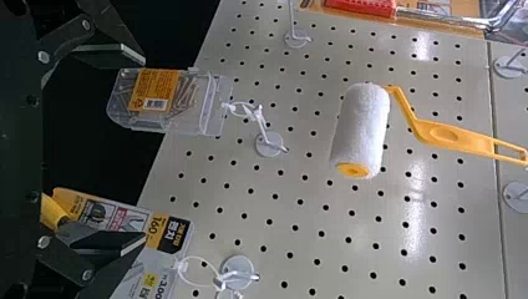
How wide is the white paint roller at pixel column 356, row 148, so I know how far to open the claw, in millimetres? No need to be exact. Roughly 39 millimeters.
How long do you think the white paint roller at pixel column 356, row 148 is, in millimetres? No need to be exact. Looks like 82 millimeters.
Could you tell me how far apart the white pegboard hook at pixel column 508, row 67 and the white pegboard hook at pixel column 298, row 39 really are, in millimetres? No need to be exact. It comes to 279 millimeters.
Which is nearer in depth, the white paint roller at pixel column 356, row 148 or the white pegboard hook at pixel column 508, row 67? Looks like the white paint roller.
